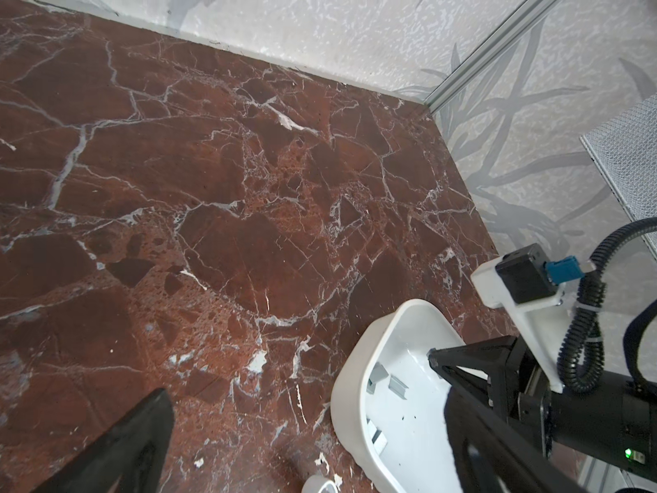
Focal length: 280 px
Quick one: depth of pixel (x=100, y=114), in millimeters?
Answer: 242 millimeters.
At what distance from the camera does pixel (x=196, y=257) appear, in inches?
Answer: 9.8 inches.
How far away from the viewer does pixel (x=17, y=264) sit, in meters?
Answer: 0.176 meters.
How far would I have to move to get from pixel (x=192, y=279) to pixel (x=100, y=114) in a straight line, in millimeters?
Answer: 171 millimeters.
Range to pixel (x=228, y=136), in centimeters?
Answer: 31.7 centimeters.
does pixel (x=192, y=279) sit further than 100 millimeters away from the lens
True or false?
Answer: True.
